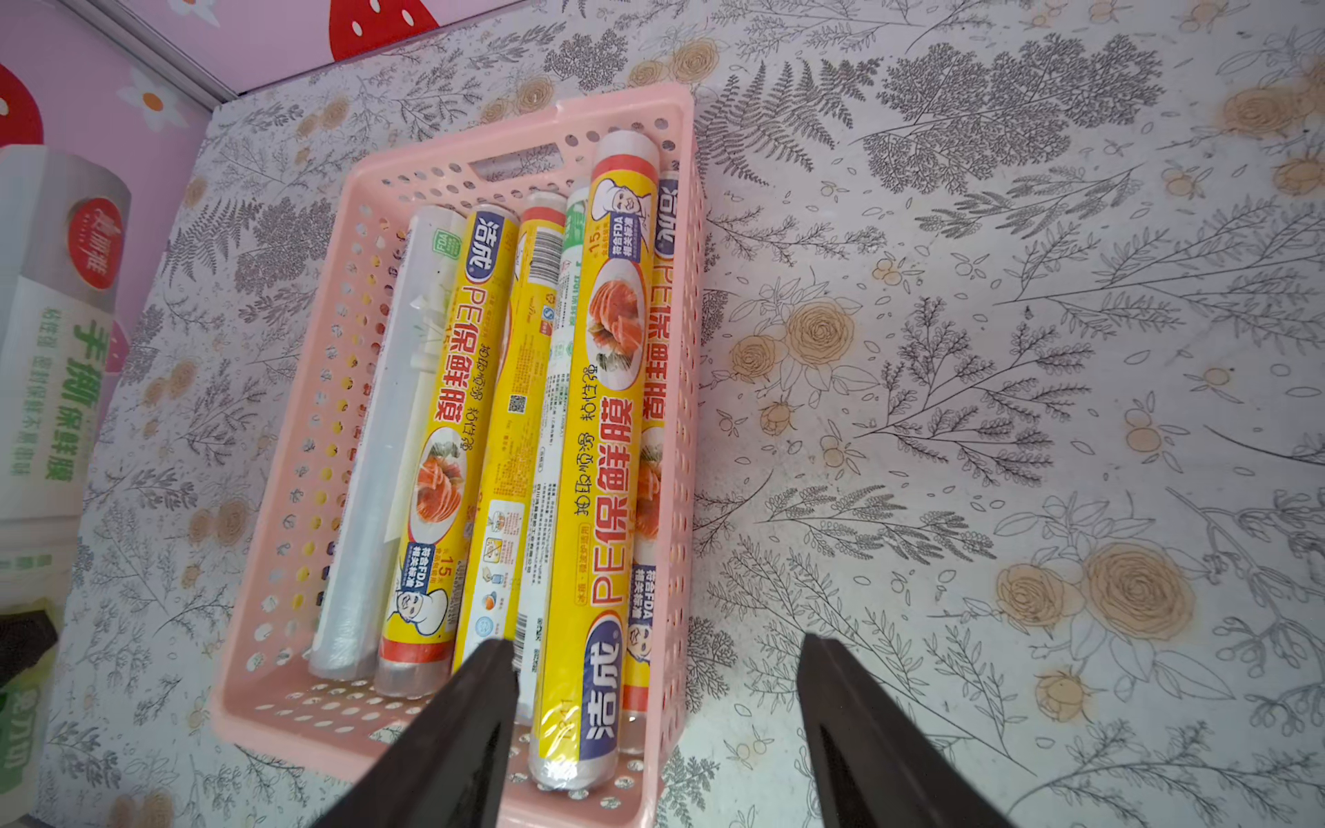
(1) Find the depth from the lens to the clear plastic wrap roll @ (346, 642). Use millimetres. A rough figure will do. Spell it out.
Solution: two hundred eighty-one millimetres
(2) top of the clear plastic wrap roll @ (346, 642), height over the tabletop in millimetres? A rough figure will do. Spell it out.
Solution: forty-five millimetres
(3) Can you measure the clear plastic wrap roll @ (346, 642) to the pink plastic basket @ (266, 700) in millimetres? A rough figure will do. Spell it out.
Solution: forty-four millimetres
